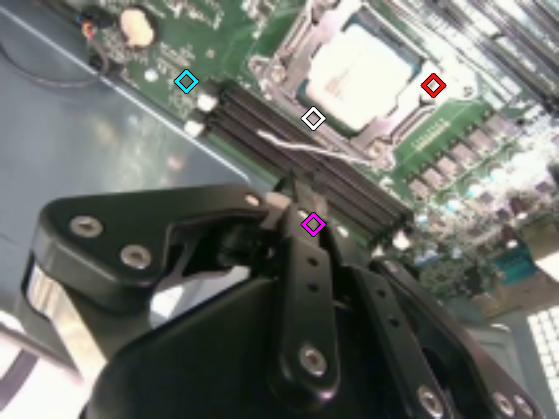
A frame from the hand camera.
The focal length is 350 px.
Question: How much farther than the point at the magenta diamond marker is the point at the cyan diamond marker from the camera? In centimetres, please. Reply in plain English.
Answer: I'd say 9.1 cm.

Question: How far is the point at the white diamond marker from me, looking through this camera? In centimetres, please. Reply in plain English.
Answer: Roughly 19.9 cm from the viewpoint.

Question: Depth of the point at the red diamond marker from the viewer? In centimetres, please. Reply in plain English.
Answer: The camera is 16.7 cm from the point at the red diamond marker.

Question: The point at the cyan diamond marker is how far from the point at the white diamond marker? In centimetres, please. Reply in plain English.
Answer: Around 8.1 cm, point to point.

